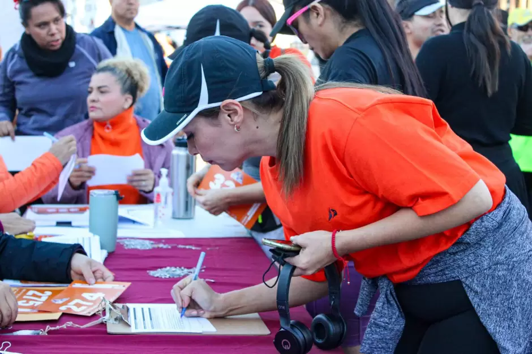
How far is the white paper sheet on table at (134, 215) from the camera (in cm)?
242.6
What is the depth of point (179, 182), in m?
2.434
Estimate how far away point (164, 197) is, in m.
2.422
